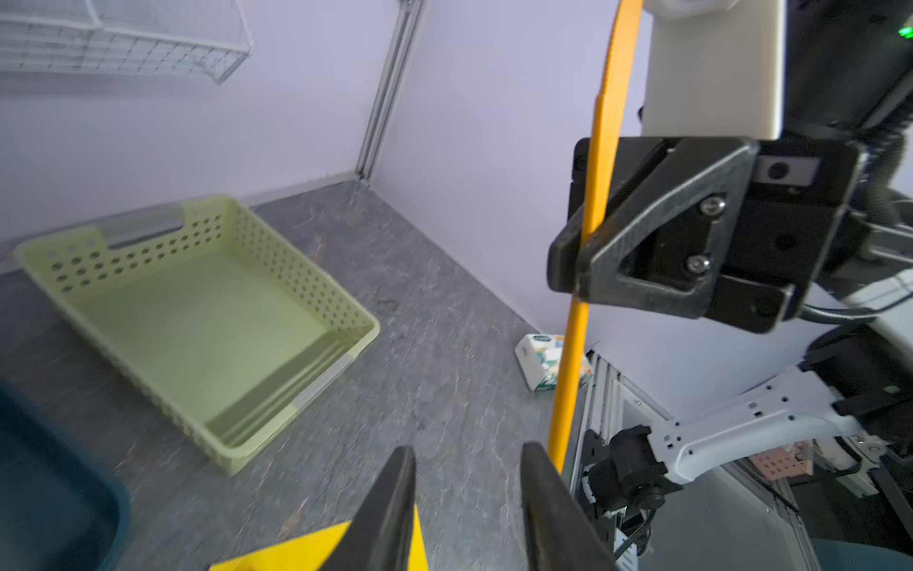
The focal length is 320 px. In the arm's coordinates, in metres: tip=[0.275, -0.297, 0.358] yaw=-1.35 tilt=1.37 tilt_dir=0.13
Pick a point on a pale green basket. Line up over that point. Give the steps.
Pale green basket: at (229, 328)
Where the gripper would land: below the image
Error right in the image ≈ -0.181 m
Error up in the image ≈ 0.253 m
Image right, in the arm's axes = (cos(yaw), sin(yaw)) = (cos(-1.35), sin(-1.35)) = (0.219, -0.976)
Image up, in the arm's axes = (-sin(yaw), cos(yaw)) = (0.976, 0.219)
Move = error right * image right + error up * image up = -0.181 * (0.219, -0.976) + 0.253 * (0.976, 0.219) = (0.207, 0.232) m
New position = tip + move = (0.275, -0.297) + (0.207, 0.232) = (0.482, -0.065) m
Distance to move = sqrt(0.207^2 + 0.232^2) = 0.311 m
Lined up to begin with (within 0.02 m)? 0.311 >= 0.02, so no
